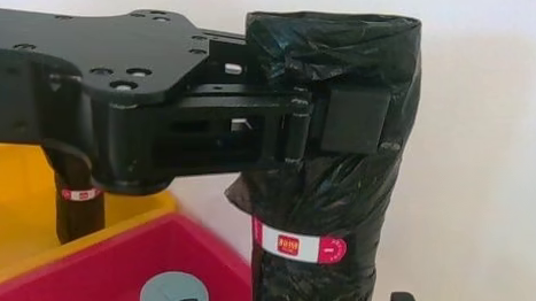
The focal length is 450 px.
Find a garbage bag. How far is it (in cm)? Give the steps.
Pixel: (327, 210)
Edges: (228, 198), (384, 215)
Size in pixels = √((384 − 228)² + (215 − 198)²) = 157 px
Physical size ≈ 5.2 cm
Depth = focal length × physical size ÷ size in pixels = 450 × 5.2 ÷ 157 = 14.9 cm
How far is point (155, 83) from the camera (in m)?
0.113
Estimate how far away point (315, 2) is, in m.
0.270
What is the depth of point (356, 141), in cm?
12.7
